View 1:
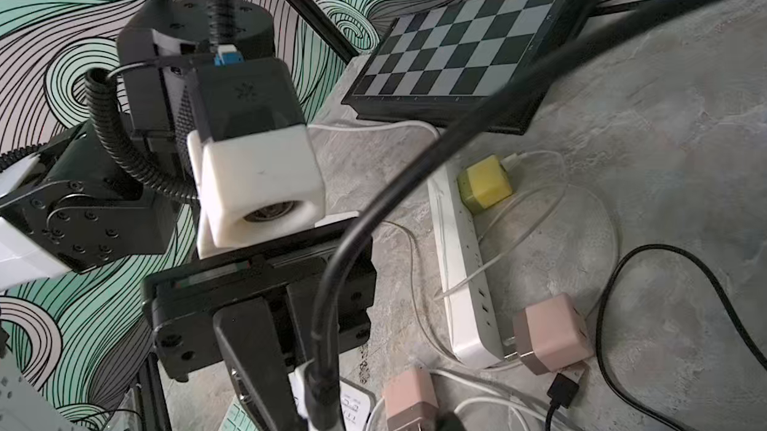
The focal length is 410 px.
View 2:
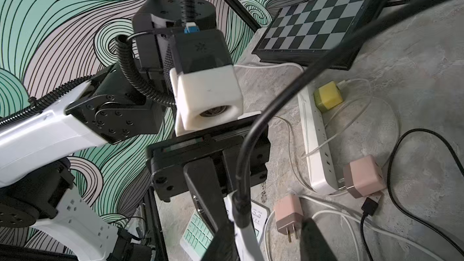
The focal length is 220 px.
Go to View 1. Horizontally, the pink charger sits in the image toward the right.
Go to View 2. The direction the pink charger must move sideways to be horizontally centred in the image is left.
